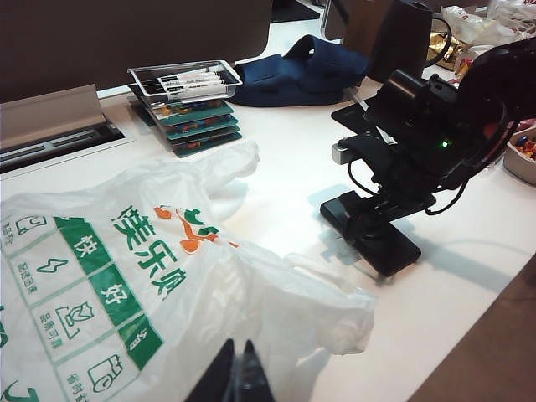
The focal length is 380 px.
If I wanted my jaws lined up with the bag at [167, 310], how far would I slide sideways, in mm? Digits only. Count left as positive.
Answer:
66
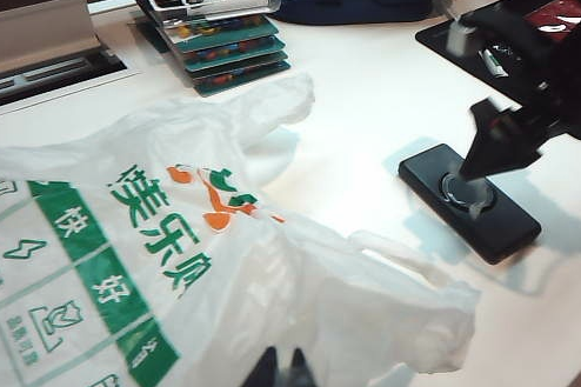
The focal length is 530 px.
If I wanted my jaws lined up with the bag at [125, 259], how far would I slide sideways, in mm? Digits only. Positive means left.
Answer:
108
